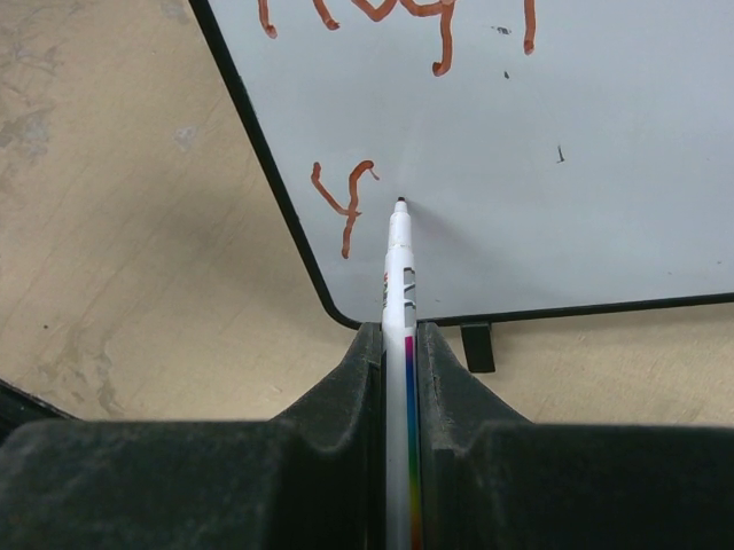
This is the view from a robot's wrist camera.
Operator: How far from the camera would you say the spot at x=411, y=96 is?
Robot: 16.5 centimeters.
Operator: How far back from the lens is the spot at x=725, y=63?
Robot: Maybe 14.2 centimeters.
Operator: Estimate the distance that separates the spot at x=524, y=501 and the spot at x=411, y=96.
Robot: It comes to 15.2 centimeters.
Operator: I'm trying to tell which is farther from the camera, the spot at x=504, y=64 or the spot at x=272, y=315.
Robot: That's the spot at x=272, y=315.
